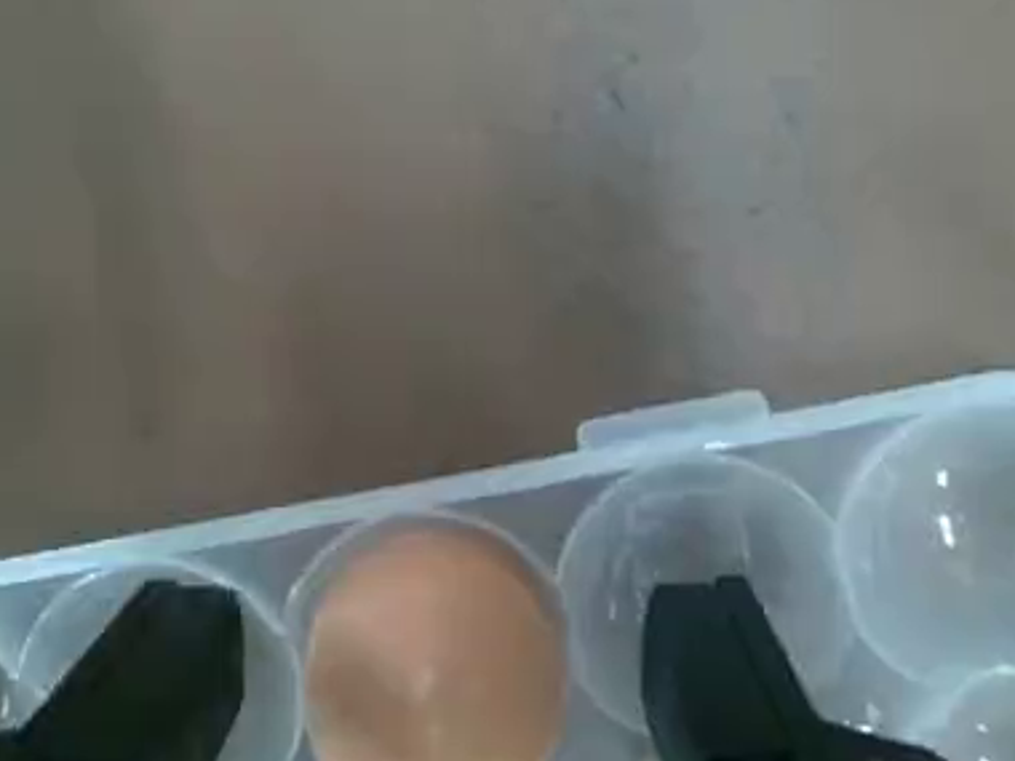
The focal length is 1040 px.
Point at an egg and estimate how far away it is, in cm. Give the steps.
Location: (439, 644)
Opposite edges: (305, 684), (564, 684)
Size in the image = 564 - 305 = 259 px
Actual size: about 4.1 cm
Depth = focal length * actual size / size in the image = 1040 * 4.1 / 259 = 16.5 cm
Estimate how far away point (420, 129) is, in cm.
19.7
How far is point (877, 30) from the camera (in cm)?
19.1
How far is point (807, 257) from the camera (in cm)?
19.5
